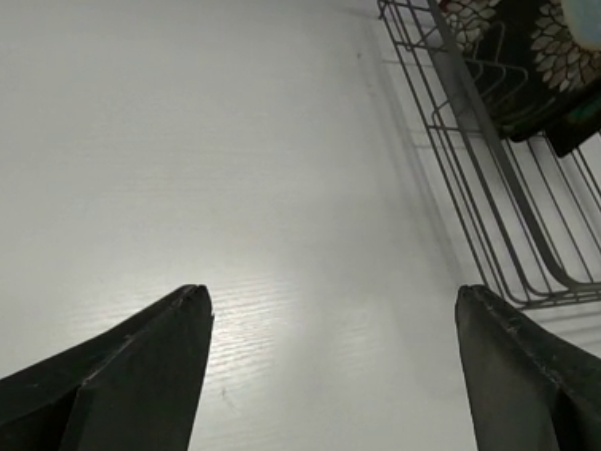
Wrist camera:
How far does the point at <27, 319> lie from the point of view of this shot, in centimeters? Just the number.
38.8
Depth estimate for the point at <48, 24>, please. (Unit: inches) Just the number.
20.0
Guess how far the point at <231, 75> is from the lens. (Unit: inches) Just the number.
21.8
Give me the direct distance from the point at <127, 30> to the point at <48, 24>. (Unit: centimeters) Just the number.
6.1
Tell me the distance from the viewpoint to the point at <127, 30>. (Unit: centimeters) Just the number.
53.6
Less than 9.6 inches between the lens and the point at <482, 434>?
Yes
